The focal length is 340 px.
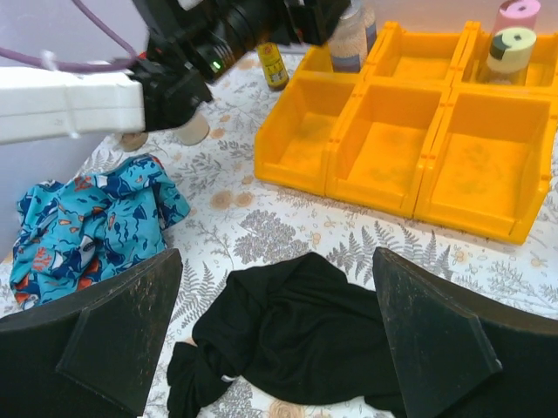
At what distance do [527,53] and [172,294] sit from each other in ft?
1.64

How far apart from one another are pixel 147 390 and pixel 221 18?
0.35m

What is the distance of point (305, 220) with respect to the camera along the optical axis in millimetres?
503

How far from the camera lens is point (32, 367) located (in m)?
0.06

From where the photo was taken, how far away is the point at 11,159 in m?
0.64

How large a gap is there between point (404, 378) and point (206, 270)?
0.42 meters

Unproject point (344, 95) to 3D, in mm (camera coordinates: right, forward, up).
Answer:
(103, 535, 184)

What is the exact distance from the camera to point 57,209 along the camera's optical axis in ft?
1.80

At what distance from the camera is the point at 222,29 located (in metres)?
0.35

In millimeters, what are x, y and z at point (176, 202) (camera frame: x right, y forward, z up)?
(-166, 552, 17)

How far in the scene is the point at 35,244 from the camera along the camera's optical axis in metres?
0.60

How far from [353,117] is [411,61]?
0.749ft

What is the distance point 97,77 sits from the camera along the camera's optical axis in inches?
11.92

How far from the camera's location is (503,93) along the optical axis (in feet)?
1.39

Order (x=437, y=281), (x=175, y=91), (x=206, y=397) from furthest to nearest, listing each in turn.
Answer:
(x=206, y=397), (x=175, y=91), (x=437, y=281)

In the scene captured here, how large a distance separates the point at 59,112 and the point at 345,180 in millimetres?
331

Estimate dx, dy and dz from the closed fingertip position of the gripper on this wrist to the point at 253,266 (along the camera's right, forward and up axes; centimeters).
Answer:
(-3.6, 34.0, -5.7)

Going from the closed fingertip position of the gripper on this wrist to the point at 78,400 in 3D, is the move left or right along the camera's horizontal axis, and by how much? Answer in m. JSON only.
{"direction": "left", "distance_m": 0.043}

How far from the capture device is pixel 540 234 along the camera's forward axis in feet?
1.31

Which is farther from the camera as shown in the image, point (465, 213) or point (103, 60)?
point (103, 60)

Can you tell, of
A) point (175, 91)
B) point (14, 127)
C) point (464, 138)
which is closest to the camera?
point (14, 127)

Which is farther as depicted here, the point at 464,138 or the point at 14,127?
the point at 464,138

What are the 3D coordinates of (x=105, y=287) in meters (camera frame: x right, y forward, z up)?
(-0.050, 0.098, -0.022)

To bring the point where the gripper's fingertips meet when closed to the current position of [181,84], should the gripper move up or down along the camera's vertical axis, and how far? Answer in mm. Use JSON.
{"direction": "up", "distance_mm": 147}

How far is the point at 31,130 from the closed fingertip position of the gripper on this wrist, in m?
0.26

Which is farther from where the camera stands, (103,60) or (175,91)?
(103,60)

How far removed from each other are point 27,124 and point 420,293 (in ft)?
1.07
